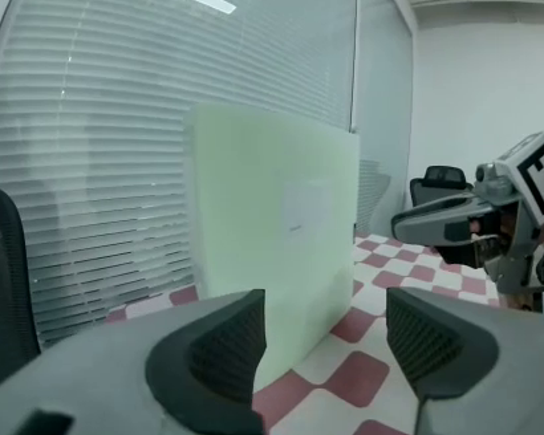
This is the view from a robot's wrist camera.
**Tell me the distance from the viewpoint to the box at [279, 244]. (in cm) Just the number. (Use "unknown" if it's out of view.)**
20.3

